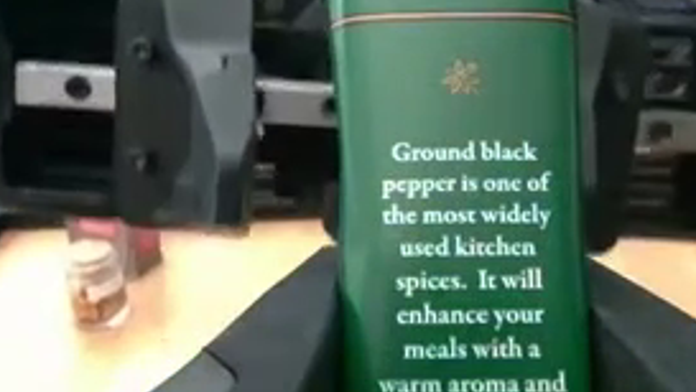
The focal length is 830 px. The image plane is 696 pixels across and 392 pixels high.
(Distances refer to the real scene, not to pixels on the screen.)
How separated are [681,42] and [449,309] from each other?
0.489 ft

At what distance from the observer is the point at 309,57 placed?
0.642 feet

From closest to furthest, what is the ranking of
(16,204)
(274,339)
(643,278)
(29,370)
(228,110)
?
(274,339), (228,110), (16,204), (29,370), (643,278)

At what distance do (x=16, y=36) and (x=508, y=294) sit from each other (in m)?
0.148

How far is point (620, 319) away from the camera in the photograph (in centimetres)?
8.3

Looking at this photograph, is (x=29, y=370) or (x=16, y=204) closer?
(x=16, y=204)

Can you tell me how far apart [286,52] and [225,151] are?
0.244 feet

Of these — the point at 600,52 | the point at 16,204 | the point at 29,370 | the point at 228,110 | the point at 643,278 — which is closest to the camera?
the point at 228,110

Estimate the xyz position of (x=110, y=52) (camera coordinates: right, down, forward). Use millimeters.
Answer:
(-57, -35, 197)

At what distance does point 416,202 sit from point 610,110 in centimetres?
11.0

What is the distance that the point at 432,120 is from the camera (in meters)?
0.088

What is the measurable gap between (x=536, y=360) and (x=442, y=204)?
0.018 m

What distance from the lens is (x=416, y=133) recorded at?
88 mm

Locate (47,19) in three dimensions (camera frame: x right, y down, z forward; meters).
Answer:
(-0.070, -0.042, 0.194)

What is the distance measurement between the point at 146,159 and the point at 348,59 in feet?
0.331

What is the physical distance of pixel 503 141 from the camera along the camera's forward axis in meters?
0.087

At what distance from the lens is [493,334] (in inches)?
3.28

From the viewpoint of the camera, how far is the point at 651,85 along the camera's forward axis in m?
0.208

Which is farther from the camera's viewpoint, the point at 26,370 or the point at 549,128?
the point at 26,370

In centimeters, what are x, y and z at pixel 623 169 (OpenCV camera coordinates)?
(6.3, -0.6, 18.7)

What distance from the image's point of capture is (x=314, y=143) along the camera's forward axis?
201 mm

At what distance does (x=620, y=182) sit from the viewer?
188mm

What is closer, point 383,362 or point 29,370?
point 383,362
